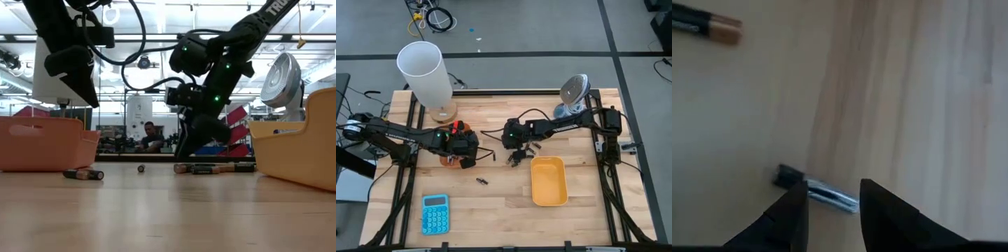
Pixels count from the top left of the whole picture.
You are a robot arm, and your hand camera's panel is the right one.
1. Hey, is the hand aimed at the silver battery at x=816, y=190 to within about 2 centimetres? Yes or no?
yes
